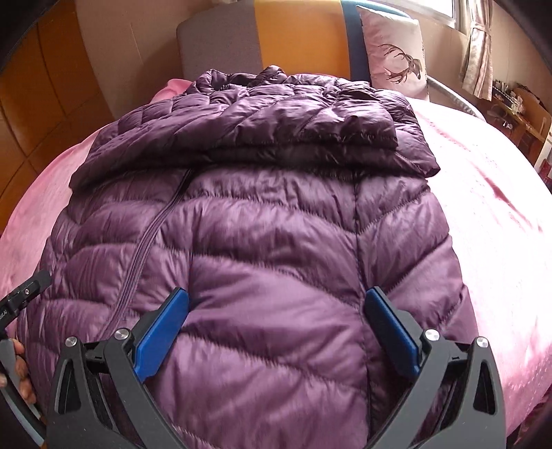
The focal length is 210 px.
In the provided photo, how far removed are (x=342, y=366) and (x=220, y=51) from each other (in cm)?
108.4

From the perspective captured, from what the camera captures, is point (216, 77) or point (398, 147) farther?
point (216, 77)

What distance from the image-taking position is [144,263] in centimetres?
12.2

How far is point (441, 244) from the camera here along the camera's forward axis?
117 mm

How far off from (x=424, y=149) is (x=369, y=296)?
0.15 m

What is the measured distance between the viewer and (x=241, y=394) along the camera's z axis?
76 mm

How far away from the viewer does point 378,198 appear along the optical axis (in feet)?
0.47

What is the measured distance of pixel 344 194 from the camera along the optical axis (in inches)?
5.83

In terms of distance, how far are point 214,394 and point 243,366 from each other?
0.02 metres

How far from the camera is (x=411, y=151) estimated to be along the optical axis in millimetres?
154

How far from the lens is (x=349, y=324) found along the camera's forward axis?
0.10 m

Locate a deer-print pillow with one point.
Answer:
(397, 52)

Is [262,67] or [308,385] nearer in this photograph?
[308,385]

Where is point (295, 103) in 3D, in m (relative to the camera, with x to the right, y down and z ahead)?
(0.020, -0.122, 0.178)

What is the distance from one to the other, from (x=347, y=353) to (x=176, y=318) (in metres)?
0.09

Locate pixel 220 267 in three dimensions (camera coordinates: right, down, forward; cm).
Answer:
(-3.2, 2.1, 12.0)

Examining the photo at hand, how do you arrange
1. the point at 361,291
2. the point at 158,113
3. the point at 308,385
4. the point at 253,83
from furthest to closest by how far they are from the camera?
the point at 253,83 → the point at 158,113 → the point at 361,291 → the point at 308,385

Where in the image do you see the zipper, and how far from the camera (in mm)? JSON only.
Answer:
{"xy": [145, 242], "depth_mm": 132}

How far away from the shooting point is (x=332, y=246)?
125mm
